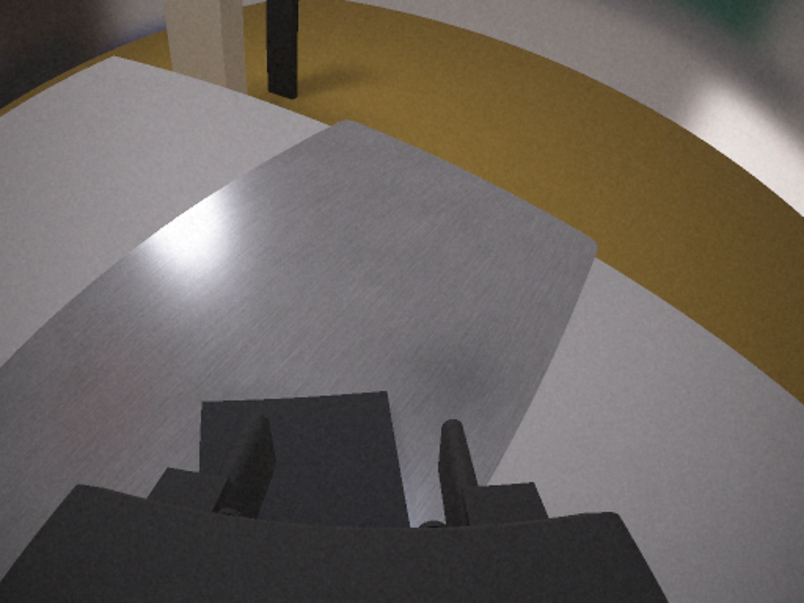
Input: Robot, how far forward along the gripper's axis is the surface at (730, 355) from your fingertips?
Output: 0.108 meters
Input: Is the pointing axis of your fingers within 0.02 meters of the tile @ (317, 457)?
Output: no
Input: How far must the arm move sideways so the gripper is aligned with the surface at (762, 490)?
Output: right: 0.245 meters
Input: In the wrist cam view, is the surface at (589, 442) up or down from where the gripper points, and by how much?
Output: down: 0.049 meters
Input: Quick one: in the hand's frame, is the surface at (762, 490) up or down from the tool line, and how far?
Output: down: 0.092 meters
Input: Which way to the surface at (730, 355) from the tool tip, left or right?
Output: right
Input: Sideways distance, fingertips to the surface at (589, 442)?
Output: right: 0.109 meters
